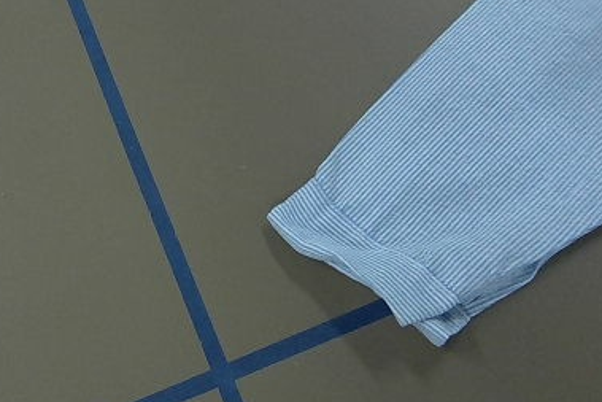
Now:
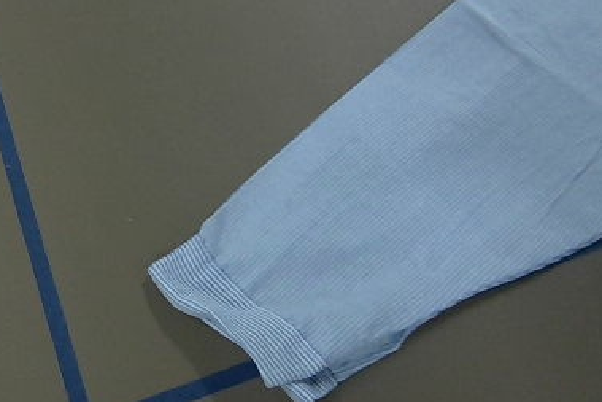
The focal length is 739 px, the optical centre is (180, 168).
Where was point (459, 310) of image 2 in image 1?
[594, 236]
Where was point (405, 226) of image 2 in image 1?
[530, 154]
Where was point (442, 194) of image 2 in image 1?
[567, 118]
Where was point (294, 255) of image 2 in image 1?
[415, 191]
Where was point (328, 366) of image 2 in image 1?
[460, 302]
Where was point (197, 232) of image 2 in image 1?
[313, 176]
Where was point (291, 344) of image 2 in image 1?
[421, 281]
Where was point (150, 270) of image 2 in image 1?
[269, 217]
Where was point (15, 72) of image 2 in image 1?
[114, 29]
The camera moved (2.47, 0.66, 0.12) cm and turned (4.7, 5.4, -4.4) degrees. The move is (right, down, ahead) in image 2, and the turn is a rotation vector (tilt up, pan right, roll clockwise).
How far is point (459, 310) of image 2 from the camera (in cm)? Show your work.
Match in image 1: (594, 236)
Lens distortion: small
Corrected for the turn = (594, 236) rotated by (-4.7, -5.4, 4.4) degrees = (503, 321)
Parallax in x = 503 − 459 = 44 px
Pixels from centre = 503 − 180 = 323 px
Depth = (focal length × move right − pixels from centre × move ahead) ÷ parallax = (739 × 2.47 − 323 × 0.12) ÷ 44 = (1825.33 − 38.76) ÷ 44 = 1786.57 ÷ 44 = 40.6 cm
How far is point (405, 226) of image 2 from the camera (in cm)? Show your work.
Match in image 1: (530, 154)
Lens distortion: small
Corrected for the turn = (530, 154) rotated by (-4.7, -5.4, 4.4) degrees = (447, 237)
Parallax in x = 447 − 405 = 42 px
Pixels from centre = 447 − 180 = 267 px
Depth = (focal length × move right − pixels from centre × move ahead) ÷ parallax = (739 × 2.47 − 267 × 0.12) ÷ 42 = (1825.33 − 32.04) ÷ 42 = 1793.29 ÷ 42 = 42.7 cm
